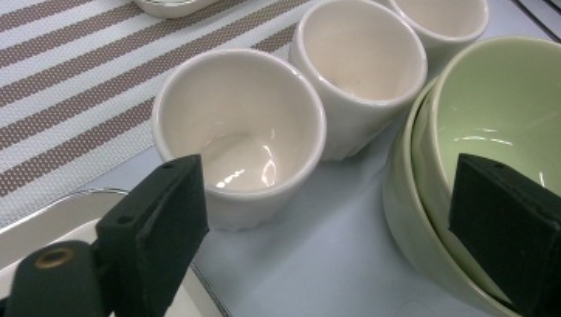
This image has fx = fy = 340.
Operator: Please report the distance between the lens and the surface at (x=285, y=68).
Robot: around 0.135 m
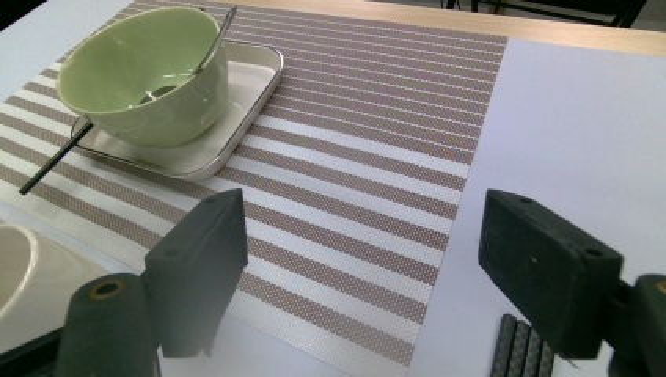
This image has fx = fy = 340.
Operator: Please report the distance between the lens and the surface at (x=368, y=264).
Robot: around 0.207 m
